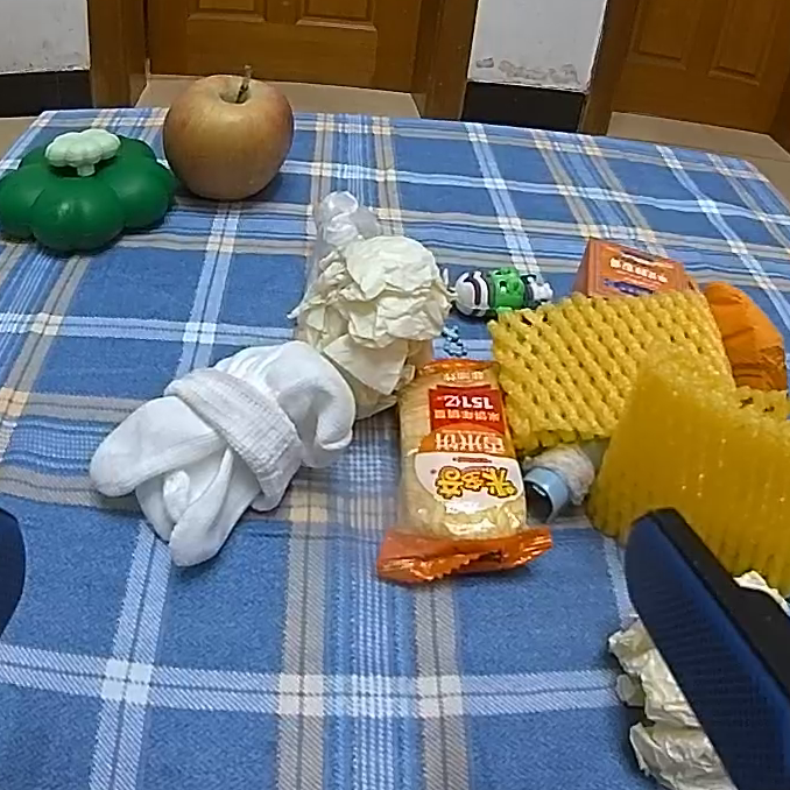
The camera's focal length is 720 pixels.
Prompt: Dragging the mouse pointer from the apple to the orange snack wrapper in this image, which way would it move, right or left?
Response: right

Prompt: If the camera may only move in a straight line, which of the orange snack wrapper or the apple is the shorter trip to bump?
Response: the orange snack wrapper

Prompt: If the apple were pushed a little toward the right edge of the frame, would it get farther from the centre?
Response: no

